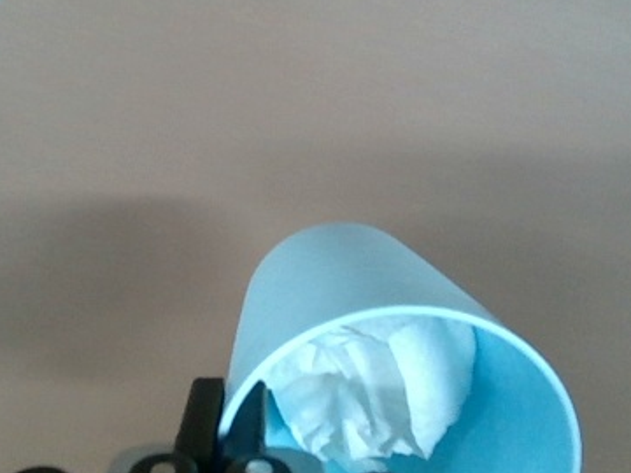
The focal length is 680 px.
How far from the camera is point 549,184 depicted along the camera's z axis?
1.115 feet

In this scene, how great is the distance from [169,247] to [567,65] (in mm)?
207

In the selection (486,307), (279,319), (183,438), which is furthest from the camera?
(486,307)

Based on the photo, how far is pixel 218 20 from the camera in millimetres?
290

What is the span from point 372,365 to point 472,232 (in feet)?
0.547

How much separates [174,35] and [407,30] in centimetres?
10.5

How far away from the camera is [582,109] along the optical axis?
33.4 centimetres

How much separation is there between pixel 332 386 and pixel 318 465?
0.054m

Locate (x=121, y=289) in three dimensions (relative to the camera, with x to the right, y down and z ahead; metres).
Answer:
(-0.090, 0.025, 0.311)

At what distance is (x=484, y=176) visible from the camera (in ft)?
1.090

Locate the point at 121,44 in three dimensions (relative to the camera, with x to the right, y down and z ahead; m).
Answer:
(-0.084, -0.083, 0.285)

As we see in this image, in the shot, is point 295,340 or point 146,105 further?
point 146,105

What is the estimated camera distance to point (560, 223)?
1.135 ft

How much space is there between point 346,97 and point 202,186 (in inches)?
3.05

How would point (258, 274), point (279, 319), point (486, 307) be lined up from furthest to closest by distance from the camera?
point (486, 307), point (258, 274), point (279, 319)

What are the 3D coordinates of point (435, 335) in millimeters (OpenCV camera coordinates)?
(32, 27, 189)

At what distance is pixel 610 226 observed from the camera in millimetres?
352

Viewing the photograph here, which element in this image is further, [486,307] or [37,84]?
[486,307]

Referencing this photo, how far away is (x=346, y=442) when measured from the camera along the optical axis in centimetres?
18.5

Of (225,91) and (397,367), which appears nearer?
(397,367)

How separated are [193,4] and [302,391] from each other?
18.1 cm

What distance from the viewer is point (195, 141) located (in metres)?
0.301

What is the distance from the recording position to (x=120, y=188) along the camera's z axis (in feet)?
0.983
